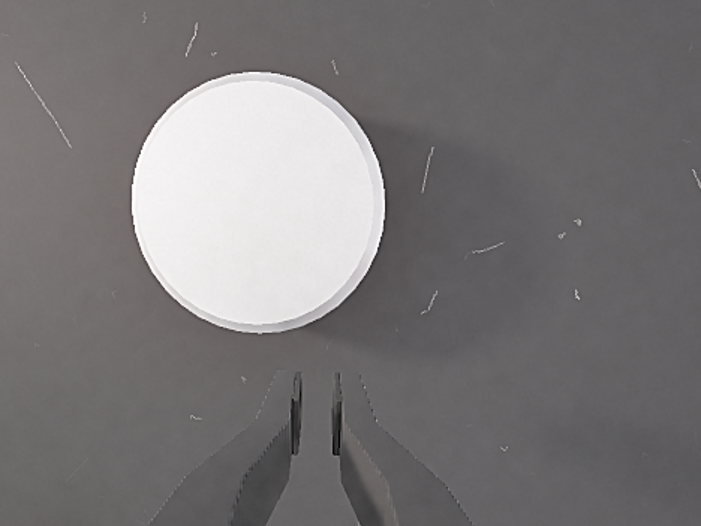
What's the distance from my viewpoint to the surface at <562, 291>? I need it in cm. 17.2
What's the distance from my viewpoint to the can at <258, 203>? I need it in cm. 13.2
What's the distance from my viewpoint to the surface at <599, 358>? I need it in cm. 17.5
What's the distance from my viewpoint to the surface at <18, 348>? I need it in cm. 16.8
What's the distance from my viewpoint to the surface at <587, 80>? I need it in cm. 16.7
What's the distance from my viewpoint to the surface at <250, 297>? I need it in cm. 13.4
